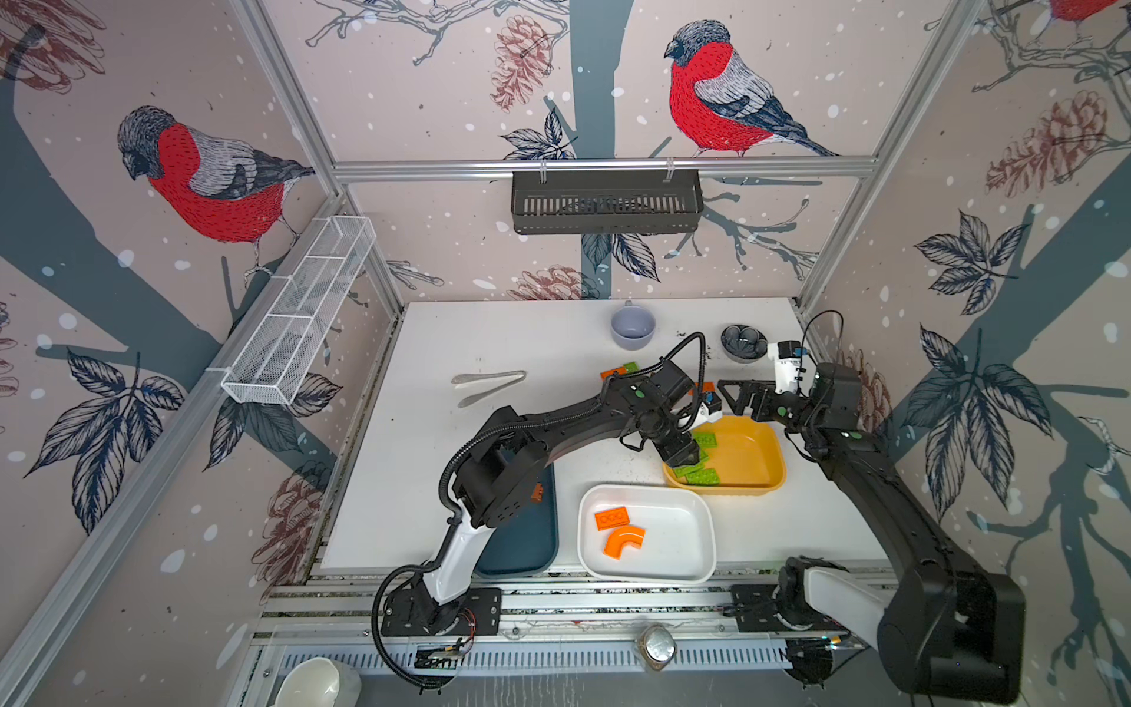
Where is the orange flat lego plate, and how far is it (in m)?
(617, 516), 0.849 m
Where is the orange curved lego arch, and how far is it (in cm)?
(632, 535), 82.5 cm
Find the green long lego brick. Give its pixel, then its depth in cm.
(709, 475), 89.8 cm
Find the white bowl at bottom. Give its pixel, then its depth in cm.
(306, 683), 65.6 cm
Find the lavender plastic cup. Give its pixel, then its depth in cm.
(633, 326), 115.3 cm
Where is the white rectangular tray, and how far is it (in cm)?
(632, 532), 82.7 cm
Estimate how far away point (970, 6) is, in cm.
73.4
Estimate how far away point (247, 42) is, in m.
0.755
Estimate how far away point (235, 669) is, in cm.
70.1
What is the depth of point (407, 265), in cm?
119.7
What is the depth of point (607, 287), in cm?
127.2
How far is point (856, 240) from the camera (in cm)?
106.6
